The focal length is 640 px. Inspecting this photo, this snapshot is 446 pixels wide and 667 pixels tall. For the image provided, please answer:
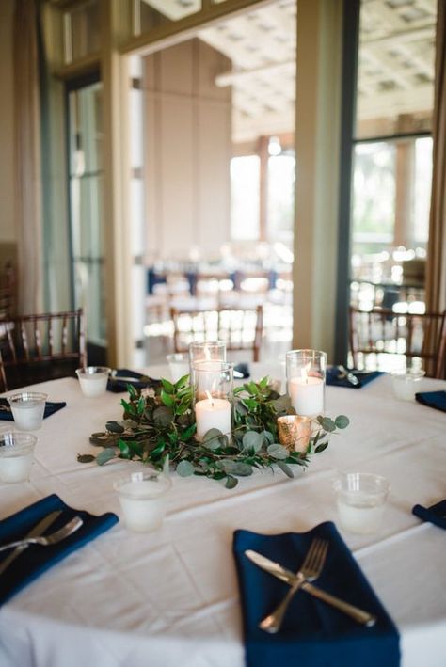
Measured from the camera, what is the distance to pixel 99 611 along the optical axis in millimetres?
892

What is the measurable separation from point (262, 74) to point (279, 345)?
5103 millimetres

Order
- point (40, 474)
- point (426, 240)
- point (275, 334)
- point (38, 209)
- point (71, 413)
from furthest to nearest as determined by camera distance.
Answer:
point (275, 334), point (38, 209), point (426, 240), point (71, 413), point (40, 474)

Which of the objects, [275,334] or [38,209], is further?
[275,334]

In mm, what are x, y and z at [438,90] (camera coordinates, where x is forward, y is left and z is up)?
(2990, -1010, 1140)

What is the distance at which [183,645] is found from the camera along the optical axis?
32.4 inches

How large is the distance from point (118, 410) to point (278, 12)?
6975mm

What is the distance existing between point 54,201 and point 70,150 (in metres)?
0.50

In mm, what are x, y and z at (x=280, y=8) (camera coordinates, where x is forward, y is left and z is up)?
(7215, -656, 3679)

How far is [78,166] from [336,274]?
2.86 m

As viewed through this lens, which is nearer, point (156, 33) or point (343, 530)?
point (343, 530)

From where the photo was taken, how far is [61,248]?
573 centimetres

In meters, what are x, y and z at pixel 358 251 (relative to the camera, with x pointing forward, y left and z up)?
(3.72, -0.79, 0.48)

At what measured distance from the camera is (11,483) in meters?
1.33

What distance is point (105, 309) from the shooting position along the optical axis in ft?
16.5

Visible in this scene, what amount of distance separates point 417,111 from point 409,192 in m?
3.10

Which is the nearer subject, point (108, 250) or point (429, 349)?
point (429, 349)

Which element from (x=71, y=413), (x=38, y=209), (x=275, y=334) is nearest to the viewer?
(x=71, y=413)

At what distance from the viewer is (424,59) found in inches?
125

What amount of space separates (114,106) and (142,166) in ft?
1.56

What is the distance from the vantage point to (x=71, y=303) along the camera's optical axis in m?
5.70

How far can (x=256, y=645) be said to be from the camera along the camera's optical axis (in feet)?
2.64

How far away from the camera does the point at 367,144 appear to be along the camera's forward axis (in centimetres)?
346
